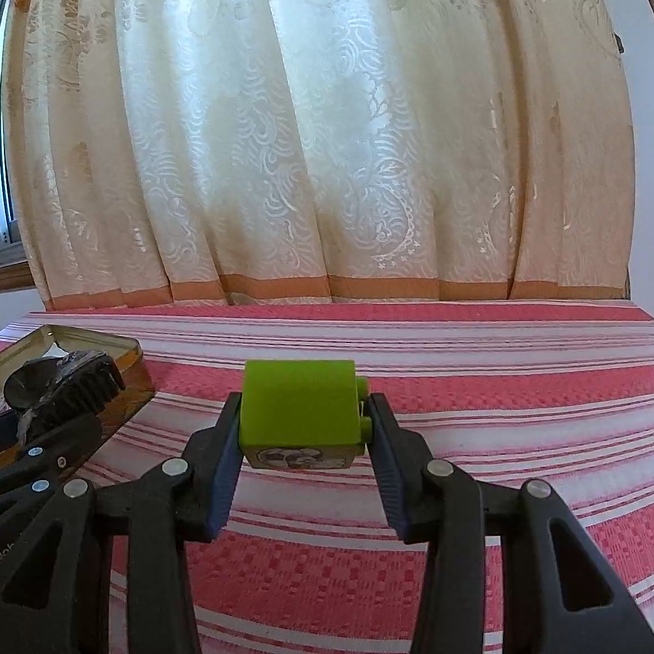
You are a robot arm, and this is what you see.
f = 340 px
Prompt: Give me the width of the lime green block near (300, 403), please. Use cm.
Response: about 4.0 centimetres

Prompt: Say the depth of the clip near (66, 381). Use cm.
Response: about 13.7 centimetres

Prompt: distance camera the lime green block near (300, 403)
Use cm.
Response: about 10.6 centimetres

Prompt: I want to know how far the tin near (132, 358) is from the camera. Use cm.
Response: about 26.8 centimetres

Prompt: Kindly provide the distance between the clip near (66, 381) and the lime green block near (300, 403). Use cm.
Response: about 12.1 centimetres

